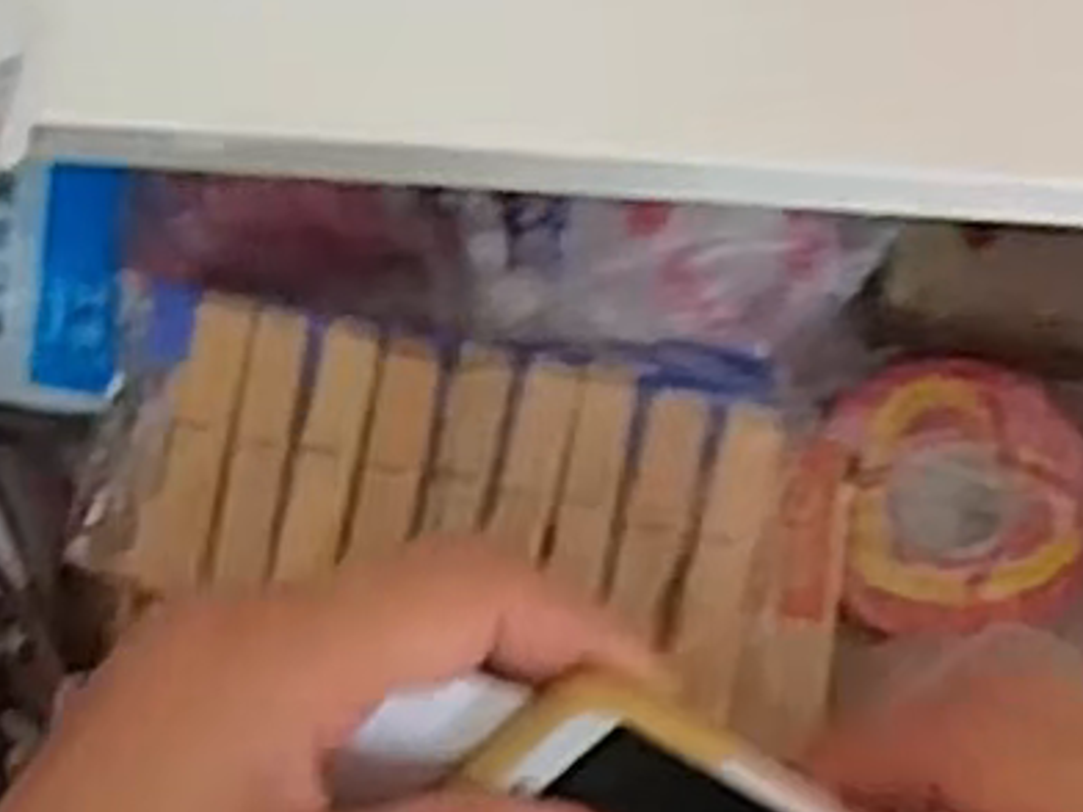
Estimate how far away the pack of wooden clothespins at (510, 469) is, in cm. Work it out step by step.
Opposite edges: (103, 459), (839, 625)
Physical size: about 17.6 cm
Size in the image = sqrt((839 - 103)^2 + (625 - 459)^2) = 754 px
Focal length: about 1870 px
Distance from the camera = focal length * physical size / size in the image = 1870 * 17.6 / 754 = 43.6 cm
